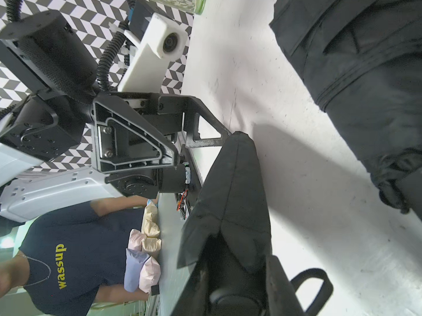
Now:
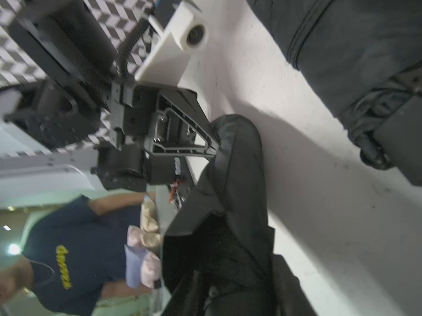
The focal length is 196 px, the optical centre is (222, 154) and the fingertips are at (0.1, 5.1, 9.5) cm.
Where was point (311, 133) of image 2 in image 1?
[336, 160]
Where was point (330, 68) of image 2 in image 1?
[360, 123]
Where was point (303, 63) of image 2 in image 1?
[332, 111]
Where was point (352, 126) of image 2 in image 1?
[377, 173]
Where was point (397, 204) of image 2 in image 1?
[411, 242]
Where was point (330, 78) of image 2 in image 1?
[359, 130]
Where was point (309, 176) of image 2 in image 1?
[328, 203]
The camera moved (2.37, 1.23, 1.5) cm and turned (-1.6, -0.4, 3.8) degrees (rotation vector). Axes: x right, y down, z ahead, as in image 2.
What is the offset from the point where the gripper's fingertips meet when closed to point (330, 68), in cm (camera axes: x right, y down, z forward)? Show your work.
Match in image 1: (360, 123)
Lens distortion: small, but non-square pixels can throw off triangulation
Depth ≈ 8.0 cm
Right of the camera ≈ 4.4 cm
Down from the camera ≈ -3.3 cm
From the fingertips = (right, down, depth) - fingertips = (4.4, -3.3, 8.0) - (0.1, 5.1, 9.5) = (4.3, -8.4, -1.5) cm
Is that point where the fingertips would close? no
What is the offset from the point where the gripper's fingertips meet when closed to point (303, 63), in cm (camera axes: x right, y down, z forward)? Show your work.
Match in image 1: (332, 111)
Lens distortion: small
Corrected for the turn = (332, 111) rotated by (1.6, 0.4, -3.8) degrees = (331, 98)
Shift in y = 98 - 63 = 35 px
Pixels from centre = 98 - 154 = -56 px
Depth = (focal length · move down - pixels from centre · move ahead) / shift = (196 · 1.23 - (-56) · 1.5) / 35 = (241.08 - (-84)) / 35 = 325.08 / 35 = 9.3 cm
Right of the camera ≈ 3.9 cm
Down from the camera ≈ -4.0 cm
From the fingertips = (right, down, depth) - fingertips = (3.9, -4.0, 9.3) - (0.1, 5.1, 9.5) = (3.8, -9.1, -0.2) cm
Is that point where the fingertips would close? no
